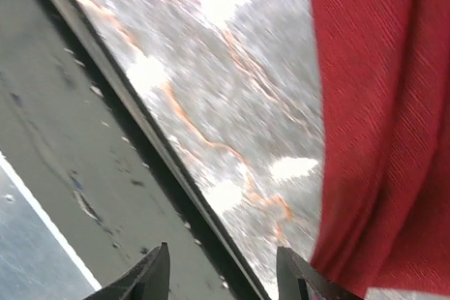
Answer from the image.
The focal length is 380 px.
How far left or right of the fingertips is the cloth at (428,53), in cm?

Right: 6.9 cm

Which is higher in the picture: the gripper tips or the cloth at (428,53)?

The cloth at (428,53)

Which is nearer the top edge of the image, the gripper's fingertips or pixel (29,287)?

The gripper's fingertips

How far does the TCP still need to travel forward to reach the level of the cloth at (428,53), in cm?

Approx. 3.8 cm

